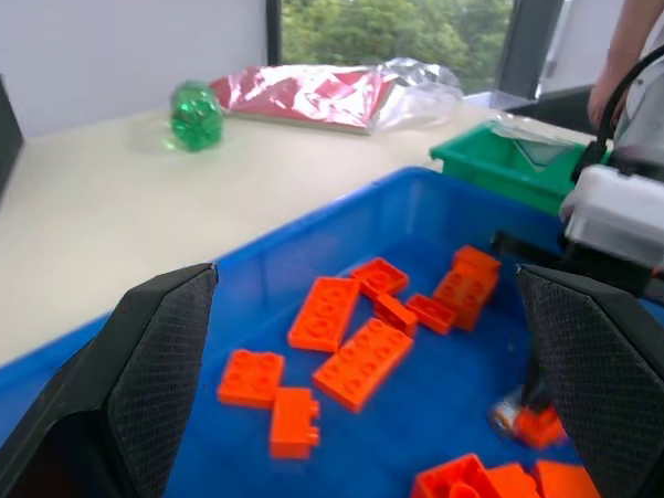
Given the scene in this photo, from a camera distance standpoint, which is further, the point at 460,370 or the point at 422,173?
the point at 422,173

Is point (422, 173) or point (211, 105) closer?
point (422, 173)

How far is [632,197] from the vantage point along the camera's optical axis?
0.578ft

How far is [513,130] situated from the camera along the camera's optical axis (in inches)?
16.60

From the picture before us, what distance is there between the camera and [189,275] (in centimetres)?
8.8

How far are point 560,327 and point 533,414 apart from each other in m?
0.157

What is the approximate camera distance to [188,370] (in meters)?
0.082

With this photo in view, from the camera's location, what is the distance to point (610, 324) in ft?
0.233

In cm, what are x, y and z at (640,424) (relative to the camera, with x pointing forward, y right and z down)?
(6.3, 4.5, 2.6)

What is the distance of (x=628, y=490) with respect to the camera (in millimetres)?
65

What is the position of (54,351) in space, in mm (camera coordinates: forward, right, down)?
(182, -119, 44)

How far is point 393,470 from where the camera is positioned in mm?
200

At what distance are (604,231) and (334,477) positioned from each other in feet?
0.528

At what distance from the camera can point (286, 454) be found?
0.201 metres

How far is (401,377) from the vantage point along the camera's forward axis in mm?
244

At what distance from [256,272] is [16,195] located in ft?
1.013

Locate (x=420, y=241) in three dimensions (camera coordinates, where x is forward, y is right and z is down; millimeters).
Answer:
(361, 72, -6)

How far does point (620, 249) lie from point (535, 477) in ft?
0.348

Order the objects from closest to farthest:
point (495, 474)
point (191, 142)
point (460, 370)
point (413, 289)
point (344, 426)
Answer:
point (495, 474) → point (344, 426) → point (460, 370) → point (413, 289) → point (191, 142)

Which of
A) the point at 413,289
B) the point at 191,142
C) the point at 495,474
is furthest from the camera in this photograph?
the point at 191,142

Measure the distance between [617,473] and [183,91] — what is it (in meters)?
0.556

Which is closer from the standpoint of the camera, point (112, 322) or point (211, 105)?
point (112, 322)

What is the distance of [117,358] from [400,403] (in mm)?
193
